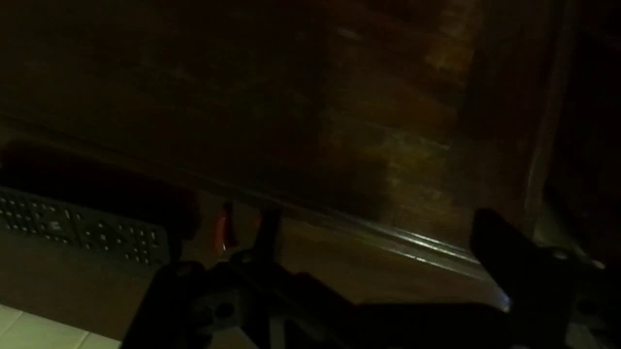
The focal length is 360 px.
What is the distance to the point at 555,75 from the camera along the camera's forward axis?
11.12 inches

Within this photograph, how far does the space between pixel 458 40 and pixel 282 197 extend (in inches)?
7.14

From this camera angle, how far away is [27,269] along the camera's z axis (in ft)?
1.163

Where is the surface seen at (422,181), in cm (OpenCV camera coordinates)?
(8.0, 0.4, 25.7)

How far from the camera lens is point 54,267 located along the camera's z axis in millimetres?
346

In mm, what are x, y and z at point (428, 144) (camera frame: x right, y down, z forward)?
(85, -23, 261)

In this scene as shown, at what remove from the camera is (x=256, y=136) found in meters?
0.255

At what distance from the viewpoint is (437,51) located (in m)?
0.273

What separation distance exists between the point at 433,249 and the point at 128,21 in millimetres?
277

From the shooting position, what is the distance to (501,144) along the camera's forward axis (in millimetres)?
266

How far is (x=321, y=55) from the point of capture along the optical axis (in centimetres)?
26.5

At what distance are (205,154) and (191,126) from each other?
0.073ft

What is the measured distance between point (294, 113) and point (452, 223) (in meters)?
0.138

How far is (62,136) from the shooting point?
257 millimetres

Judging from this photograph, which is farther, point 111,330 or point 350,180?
point 111,330

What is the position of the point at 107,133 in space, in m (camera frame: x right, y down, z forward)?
(-0.146, -0.030, 0.253)

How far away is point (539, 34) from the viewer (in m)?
0.285

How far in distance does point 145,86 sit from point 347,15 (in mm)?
158

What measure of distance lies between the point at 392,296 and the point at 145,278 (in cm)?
22.4

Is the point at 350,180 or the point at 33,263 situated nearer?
the point at 350,180
